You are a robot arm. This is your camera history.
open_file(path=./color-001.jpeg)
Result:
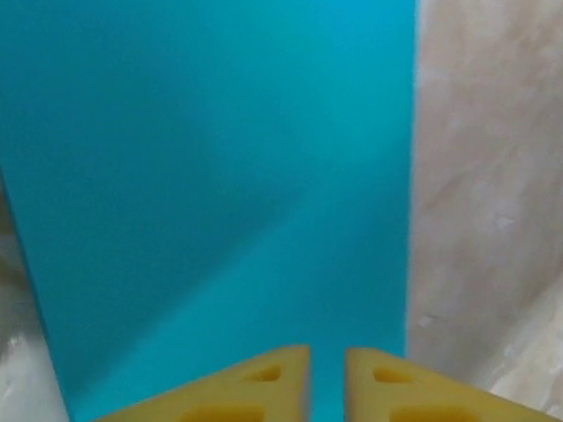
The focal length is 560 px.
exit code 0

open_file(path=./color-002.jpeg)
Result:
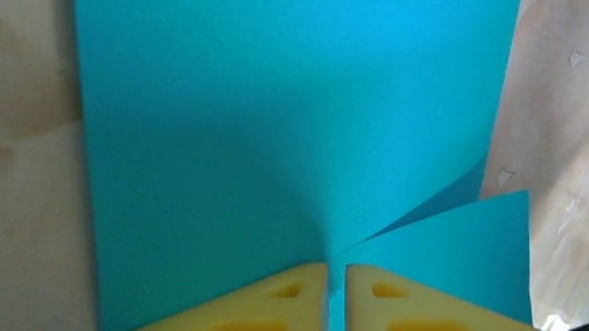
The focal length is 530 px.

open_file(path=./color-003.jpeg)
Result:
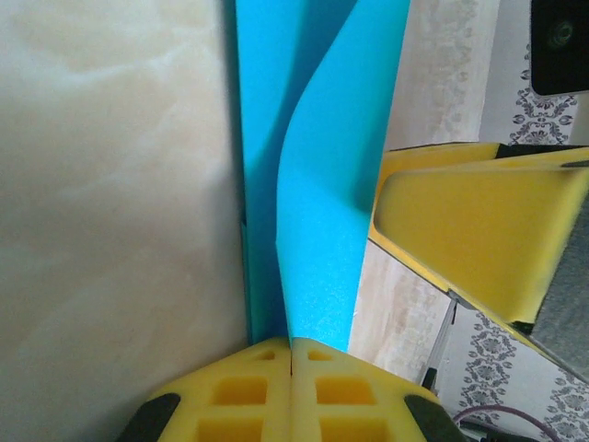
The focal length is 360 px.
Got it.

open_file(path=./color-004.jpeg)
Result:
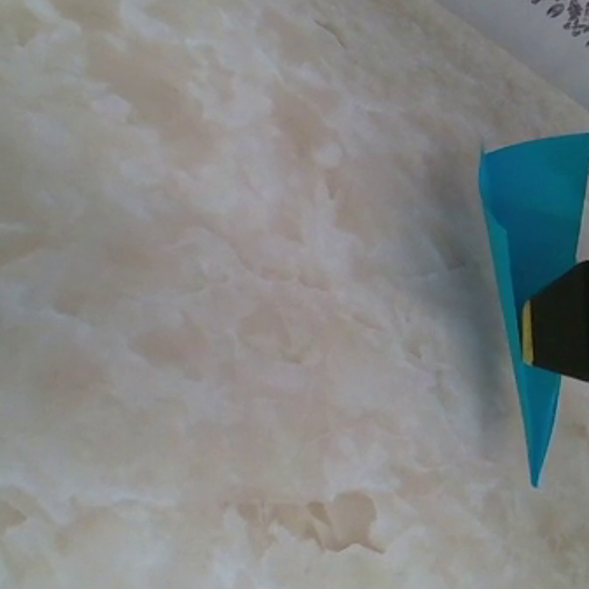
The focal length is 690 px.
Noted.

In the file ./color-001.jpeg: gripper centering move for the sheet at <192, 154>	left 24 mm and up 31 mm
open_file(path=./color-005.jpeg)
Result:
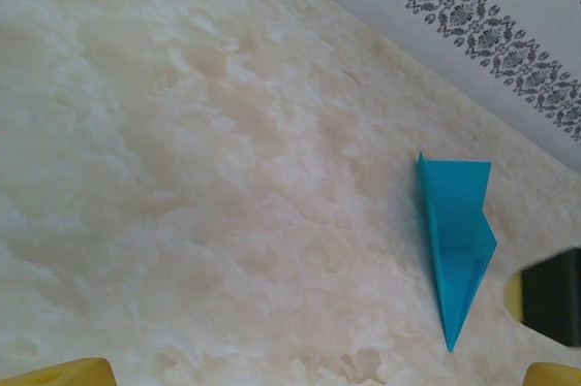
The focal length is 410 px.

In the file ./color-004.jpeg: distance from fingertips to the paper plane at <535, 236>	336 mm
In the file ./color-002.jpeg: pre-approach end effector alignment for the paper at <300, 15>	left 5 mm and up 49 mm
